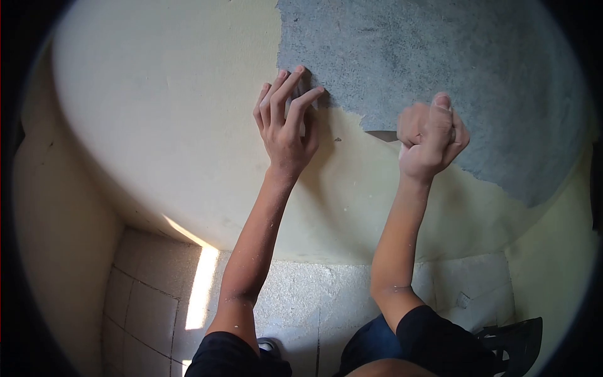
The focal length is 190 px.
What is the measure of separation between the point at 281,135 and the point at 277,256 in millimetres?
669

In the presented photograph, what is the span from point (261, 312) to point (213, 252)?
0.348m

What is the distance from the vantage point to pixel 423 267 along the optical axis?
836 millimetres

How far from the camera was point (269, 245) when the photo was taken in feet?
1.081

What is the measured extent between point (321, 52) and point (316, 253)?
68.3 centimetres

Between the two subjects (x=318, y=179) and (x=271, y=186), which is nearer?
(x=271, y=186)

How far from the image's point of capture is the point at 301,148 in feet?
0.930

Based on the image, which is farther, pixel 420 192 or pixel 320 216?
pixel 320 216

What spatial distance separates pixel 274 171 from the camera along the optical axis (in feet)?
1.071

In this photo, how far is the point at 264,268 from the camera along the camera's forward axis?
32.7cm

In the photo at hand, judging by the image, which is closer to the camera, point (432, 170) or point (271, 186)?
point (432, 170)

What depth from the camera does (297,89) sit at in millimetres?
263

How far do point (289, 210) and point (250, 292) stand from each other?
0.243 metres

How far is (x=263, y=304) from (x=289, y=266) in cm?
20.9

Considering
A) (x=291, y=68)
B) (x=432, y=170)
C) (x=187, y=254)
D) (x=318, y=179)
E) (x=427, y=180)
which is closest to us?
(x=432, y=170)

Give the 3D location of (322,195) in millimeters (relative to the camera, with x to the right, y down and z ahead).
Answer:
(32, 20, 452)

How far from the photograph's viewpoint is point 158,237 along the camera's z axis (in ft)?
2.569

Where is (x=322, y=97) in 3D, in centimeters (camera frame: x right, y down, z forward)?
(2.1, -13.5, 27.1)

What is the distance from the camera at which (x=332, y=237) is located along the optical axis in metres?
0.620

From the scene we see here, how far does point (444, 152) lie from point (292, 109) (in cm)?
19.1

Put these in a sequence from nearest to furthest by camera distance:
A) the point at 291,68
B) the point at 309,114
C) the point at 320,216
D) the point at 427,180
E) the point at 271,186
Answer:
the point at 427,180, the point at 291,68, the point at 309,114, the point at 271,186, the point at 320,216

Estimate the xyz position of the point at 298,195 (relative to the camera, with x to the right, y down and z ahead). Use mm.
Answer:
(-23, 19, 453)

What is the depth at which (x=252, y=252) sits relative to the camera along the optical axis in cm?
31.3
